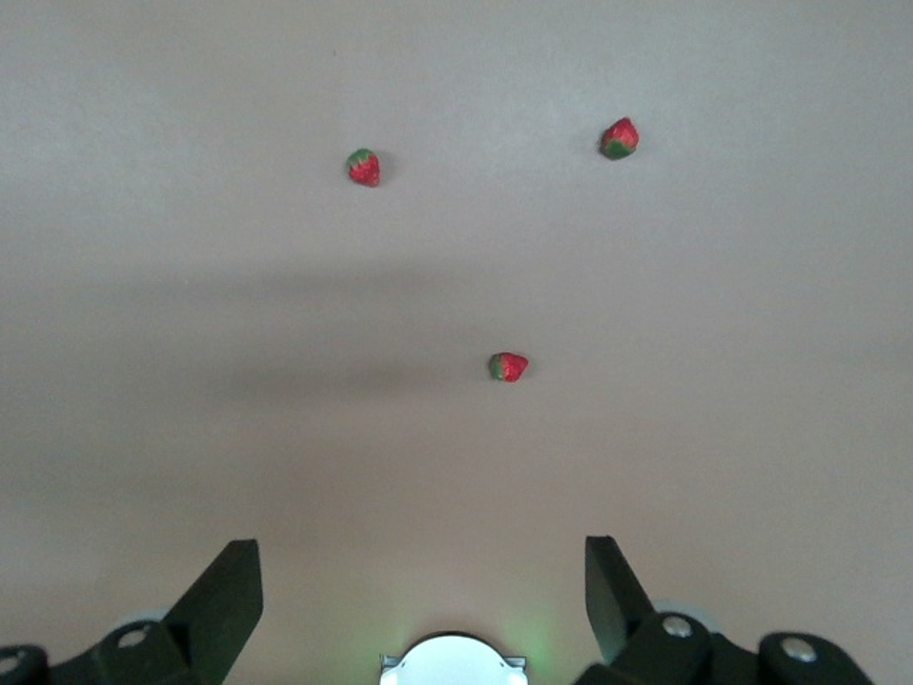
Question: gripper to the small red strawberry near column 363, row 163: go left or go right?
Answer: left

Question: Measured only along the gripper's pointing direction, how far away from the fingertips is the small red strawberry near column 363, row 163?
Answer: 38.5 centimetres

Question: In the hand cam, gripper up or down to aim squarely at the small red strawberry near column 363, row 163?
Answer: up

